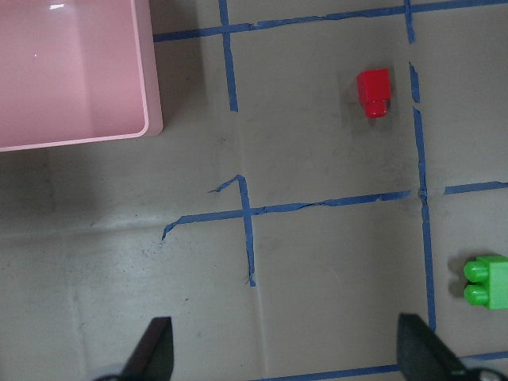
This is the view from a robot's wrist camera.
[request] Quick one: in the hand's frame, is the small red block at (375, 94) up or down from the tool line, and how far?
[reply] 14.1 cm up
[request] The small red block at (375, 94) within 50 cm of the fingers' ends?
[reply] yes
